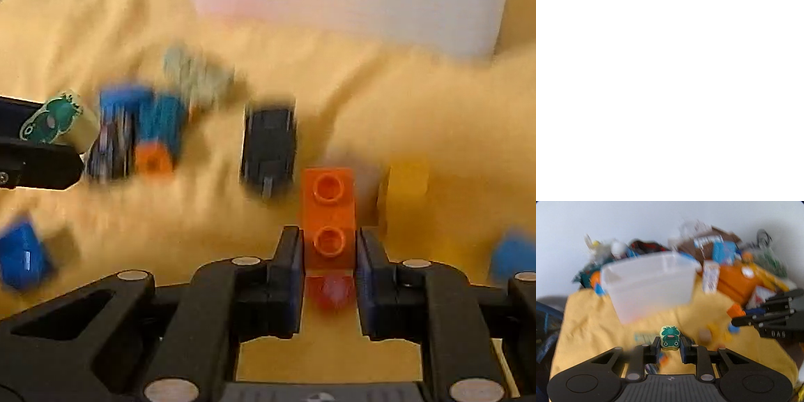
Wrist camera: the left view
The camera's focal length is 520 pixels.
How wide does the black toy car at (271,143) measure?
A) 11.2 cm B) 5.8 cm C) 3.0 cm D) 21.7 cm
C
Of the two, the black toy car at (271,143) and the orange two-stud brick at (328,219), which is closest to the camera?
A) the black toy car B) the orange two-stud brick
B
